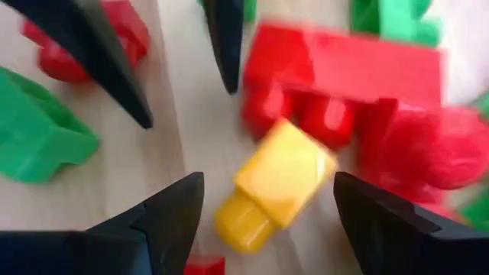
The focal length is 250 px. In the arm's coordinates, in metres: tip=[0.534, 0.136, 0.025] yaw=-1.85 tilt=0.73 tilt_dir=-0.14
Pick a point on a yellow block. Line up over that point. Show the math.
Yellow block: pixel (279, 179)
Going straight down, the gripper lands at: (270, 181)
Error right in the picture ≈ 0.004 m
Error up in the picture ≈ -0.001 m
Picture right, in the arm's axes = (cos(yaw), sin(yaw)) = (cos(-1.85), sin(-1.85)) = (-0.276, -0.961)
Picture up, in the arm's axes = (-sin(yaw), cos(yaw)) = (0.961, -0.276)
Move = error right × picture right + error up × picture up = 0.004 × (-0.276, -0.961) + (-0.001) × (0.961, -0.276) = (-0.002, -0.004) m
New position = tip + move = (0.534, 0.136) + (-0.002, -0.004) = (0.532, 0.132) m
Length of the move = √((-0.002)² + (-0.004)²) = 0.004 m
Already lined up (within 0.02 m)? 0.004 < 0.02, so yes
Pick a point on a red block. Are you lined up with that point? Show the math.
Red block: pixel (202, 264)
Going straight down, the gripper lands at: (270, 181)
Error right in the picture ≈ -0.034 m
Error up in the picture ≈ -0.036 m
Picture right, in the arm's axes = (cos(yaw), sin(yaw)) = (cos(-1.85), sin(-1.85)) = (-0.276, -0.961)
Picture up, in the arm's axes = (-sin(yaw), cos(yaw)) = (0.961, -0.276)
Move = error right × picture right + error up × picture up = -0.034 × (-0.276, -0.961) + (-0.036) × (0.961, -0.276) = (-0.025, 0.043) m
New position = tip + move = (0.534, 0.136) + (-0.025, 0.043) = (0.509, 0.179) m
Length of the move = √((-0.025)² + 0.043²) = 0.050 m
Lined up (within 0.02 m)? 0.050 ≥ 0.02, so no
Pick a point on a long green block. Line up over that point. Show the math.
Long green block: pixel (387, 18)
Going straight down, the gripper lands at: (270, 181)
Error right in the picture ≈ 0.064 m
Error up in the picture ≈ 0.085 m
Picture right, in the arm's axes = (cos(yaw), sin(yaw)) = (cos(-1.85), sin(-1.85)) = (-0.276, -0.961)
Picture up, in the arm's axes = (-sin(yaw), cos(yaw)) = (0.961, -0.276)
Move = error right × picture right + error up × picture up = 0.064 × (-0.276, -0.961) + 0.085 × (0.961, -0.276) = (0.064, -0.085) m
New position = tip + move = (0.534, 0.136) + (0.064, -0.085) = (0.598, 0.051) m
Length of the move = √(0.064² + (-0.085)²) = 0.106 m
Already lined up (within 0.02 m)? 0.106 ≥ 0.02, so no
